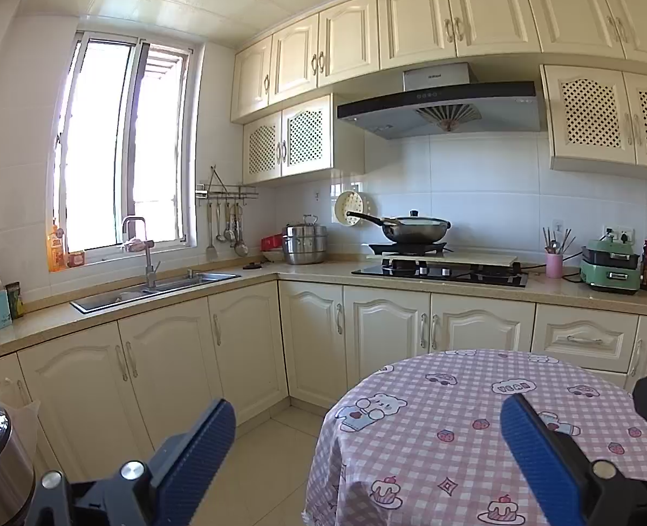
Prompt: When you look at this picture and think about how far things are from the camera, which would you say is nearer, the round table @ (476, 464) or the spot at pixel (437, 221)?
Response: The round table @ (476, 464).

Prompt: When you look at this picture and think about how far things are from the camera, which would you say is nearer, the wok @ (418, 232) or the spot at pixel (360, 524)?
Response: The spot at pixel (360, 524).

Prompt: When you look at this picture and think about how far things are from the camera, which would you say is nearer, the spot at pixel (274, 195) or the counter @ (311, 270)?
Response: The counter @ (311, 270).

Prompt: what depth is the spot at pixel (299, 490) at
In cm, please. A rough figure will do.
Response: About 112 cm.

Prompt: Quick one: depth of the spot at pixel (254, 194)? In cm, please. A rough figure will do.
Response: About 229 cm.

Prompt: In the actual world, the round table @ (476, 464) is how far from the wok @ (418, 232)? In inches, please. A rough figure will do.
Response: About 49 in.

